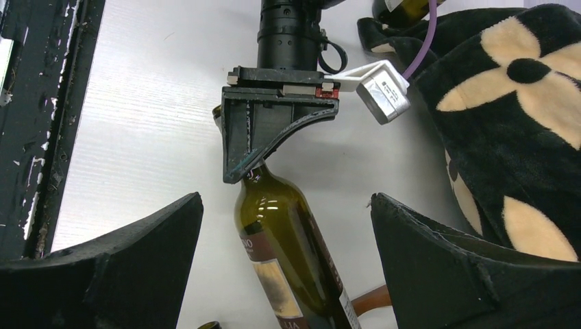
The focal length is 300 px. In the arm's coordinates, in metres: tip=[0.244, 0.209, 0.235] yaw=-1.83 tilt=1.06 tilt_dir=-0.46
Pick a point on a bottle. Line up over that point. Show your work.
Bottle: at (281, 238)
Spot straight below the gripper: (236, 201)
Error right in the picture ≈ 0.035 m
Error up in the picture ≈ -0.031 m
Picture right, in the arm's axes = (cos(yaw), sin(yaw)) = (cos(-1.83), sin(-1.83)) = (-0.256, -0.967)
Picture up, in the arm's axes = (-sin(yaw), cos(yaw)) = (0.967, -0.256)
Move = error right × picture right + error up × picture up = 0.035 × (-0.256, -0.967) + (-0.031) × (0.967, -0.256) = (-0.039, -0.026) m
Target = tip + move = (0.244, 0.209) + (-0.039, -0.026) = (0.205, 0.183) m
Length of the move = √((-0.039)² + (-0.026)²) = 0.047 m
Lined up before moving (within 0.02 m)? 0.047 ≥ 0.02, so no
